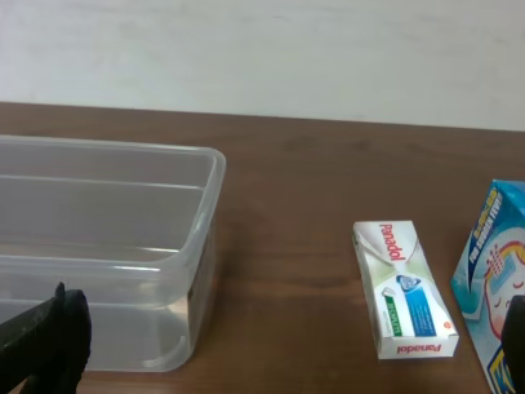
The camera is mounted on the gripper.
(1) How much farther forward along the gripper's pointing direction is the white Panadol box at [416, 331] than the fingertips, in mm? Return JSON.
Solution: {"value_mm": 133}
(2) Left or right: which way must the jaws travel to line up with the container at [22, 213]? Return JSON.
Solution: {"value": "left"}
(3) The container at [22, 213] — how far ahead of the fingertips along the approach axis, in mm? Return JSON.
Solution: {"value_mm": 221}
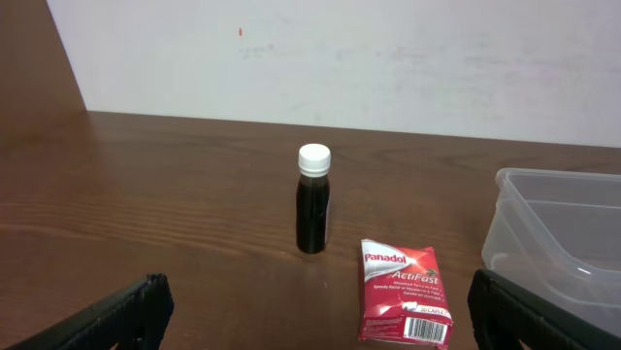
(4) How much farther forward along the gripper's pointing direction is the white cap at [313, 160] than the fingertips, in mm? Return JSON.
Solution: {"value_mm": 190}
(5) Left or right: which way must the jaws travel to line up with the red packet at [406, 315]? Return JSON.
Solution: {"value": "right"}
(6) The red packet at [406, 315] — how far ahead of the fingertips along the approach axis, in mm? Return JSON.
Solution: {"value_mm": 99}
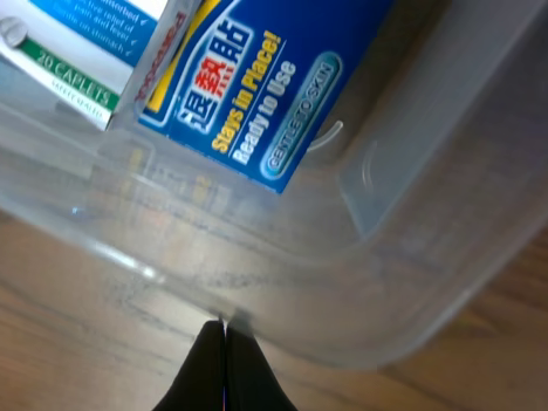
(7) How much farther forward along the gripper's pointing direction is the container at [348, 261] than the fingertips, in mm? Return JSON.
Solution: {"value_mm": 79}
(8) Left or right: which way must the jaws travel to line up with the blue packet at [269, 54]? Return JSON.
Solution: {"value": "right"}
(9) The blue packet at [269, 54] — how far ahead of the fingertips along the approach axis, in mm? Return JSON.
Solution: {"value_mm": 53}
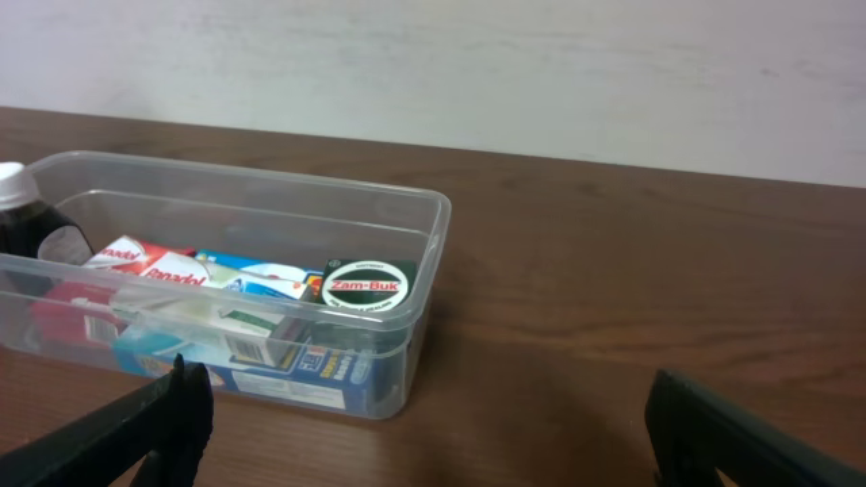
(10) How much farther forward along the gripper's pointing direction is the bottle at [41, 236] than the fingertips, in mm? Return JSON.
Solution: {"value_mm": 203}
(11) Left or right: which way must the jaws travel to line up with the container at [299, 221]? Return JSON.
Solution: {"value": "left"}
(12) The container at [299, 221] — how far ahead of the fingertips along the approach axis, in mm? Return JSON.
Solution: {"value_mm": 251}
